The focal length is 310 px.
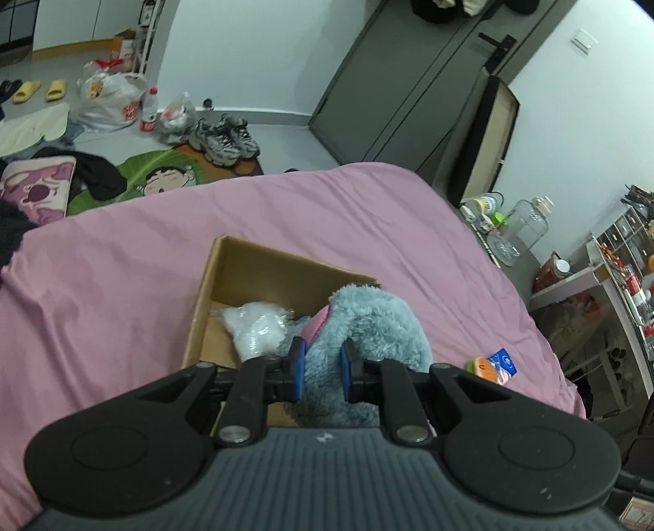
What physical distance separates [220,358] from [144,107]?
3.654ft

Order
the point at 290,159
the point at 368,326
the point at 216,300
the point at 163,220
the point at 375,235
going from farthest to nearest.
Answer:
the point at 290,159
the point at 375,235
the point at 163,220
the point at 216,300
the point at 368,326

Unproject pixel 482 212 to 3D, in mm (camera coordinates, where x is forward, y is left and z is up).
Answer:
(774, -455, 172)

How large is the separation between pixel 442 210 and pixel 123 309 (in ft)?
2.015

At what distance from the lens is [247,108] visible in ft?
4.116

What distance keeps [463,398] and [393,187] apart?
0.552m

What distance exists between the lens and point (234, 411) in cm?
6.8

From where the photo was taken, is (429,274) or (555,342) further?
(555,342)

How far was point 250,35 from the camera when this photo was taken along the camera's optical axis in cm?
91.6

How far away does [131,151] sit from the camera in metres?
0.887

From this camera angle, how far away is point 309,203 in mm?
435

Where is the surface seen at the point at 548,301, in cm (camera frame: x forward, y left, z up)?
(66.0, -61.2, -7.8)

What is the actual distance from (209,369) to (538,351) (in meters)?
0.616

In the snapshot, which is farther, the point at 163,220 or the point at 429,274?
the point at 429,274

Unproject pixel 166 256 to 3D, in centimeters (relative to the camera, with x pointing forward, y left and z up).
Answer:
(28.7, 16.3, 1.7)

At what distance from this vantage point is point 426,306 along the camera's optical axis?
0.415m

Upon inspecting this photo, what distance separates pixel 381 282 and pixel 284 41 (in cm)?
120.4

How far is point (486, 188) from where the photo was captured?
3.070ft

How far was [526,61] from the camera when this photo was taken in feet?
2.314

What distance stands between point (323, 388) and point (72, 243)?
0.972 feet

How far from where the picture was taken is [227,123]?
3.474ft

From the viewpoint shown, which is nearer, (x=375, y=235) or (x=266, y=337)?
(x=266, y=337)

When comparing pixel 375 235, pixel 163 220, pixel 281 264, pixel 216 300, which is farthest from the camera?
pixel 375 235
